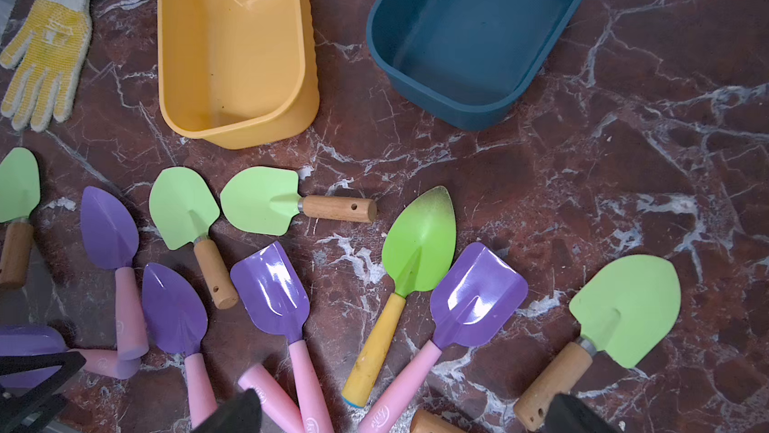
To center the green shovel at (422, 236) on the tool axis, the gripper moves 1.9 cm to the right and 5.9 cm down.
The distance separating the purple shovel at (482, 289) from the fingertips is 21.6 cm.
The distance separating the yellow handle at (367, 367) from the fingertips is 20.4 cm.
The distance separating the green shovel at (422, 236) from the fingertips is 23.1 cm.
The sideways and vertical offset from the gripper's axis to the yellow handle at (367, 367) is 3.3 cm to the left and 14.5 cm down.
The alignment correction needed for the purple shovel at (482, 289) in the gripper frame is 7.6 cm to the right and 9.1 cm down.
